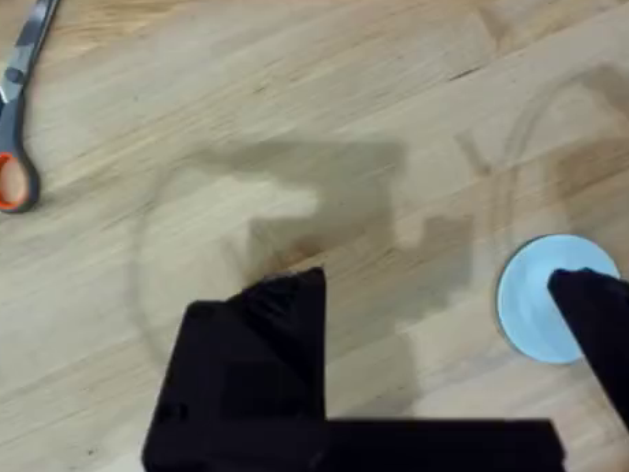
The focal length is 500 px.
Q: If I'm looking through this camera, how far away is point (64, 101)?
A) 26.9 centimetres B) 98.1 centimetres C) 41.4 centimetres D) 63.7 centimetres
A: C)
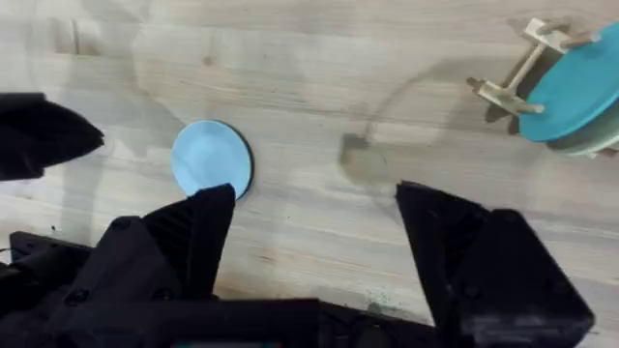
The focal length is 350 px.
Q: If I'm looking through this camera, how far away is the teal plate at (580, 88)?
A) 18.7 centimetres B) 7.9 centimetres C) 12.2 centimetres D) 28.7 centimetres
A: D)
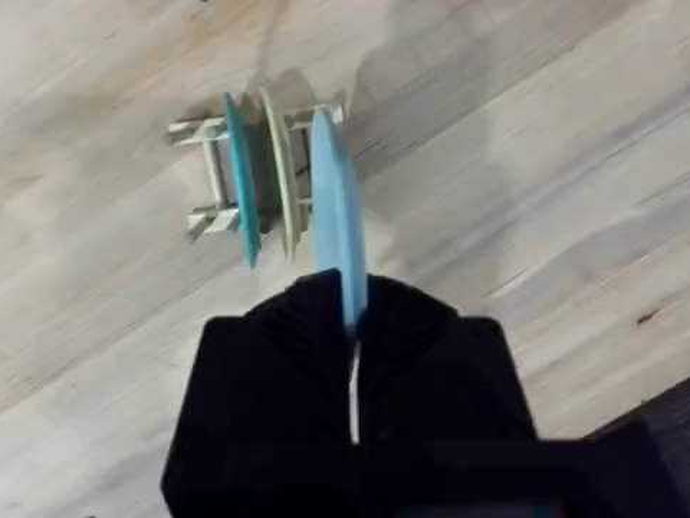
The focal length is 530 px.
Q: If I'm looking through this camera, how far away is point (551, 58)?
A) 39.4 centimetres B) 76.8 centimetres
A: A)
